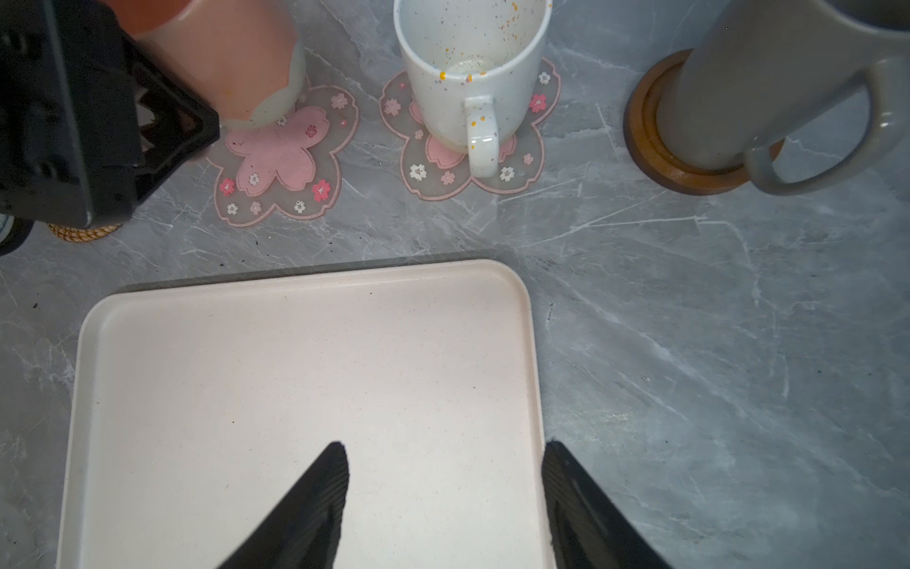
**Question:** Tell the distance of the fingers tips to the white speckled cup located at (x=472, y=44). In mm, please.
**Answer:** roughly 274 mm

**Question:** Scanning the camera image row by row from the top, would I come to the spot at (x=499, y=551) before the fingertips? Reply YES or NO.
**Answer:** NO

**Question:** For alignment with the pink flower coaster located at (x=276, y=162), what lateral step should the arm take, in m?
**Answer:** left: 0.148 m

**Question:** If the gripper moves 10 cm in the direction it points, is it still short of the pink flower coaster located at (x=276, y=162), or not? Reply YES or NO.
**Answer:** YES

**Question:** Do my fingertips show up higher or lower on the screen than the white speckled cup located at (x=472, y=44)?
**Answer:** lower

